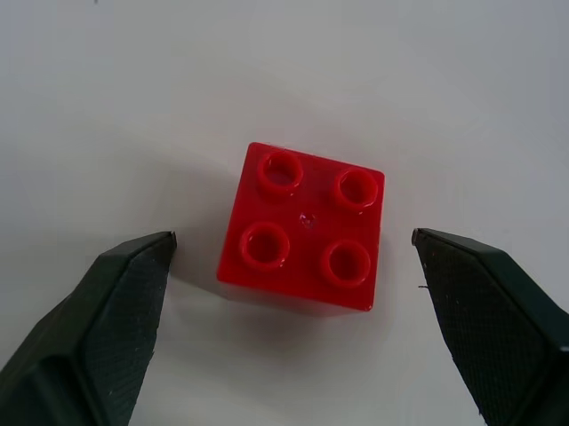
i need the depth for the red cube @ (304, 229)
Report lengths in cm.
8.6 cm from the camera.
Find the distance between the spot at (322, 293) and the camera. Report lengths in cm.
The camera is 8.1 cm from the spot at (322, 293).
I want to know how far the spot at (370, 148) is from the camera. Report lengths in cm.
It's roughly 12.8 cm from the lens.
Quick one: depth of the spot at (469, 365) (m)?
Depth: 0.073 m.
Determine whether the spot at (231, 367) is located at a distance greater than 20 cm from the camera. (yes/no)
no
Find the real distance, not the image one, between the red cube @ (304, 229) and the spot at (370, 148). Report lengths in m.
roughly 0.057 m
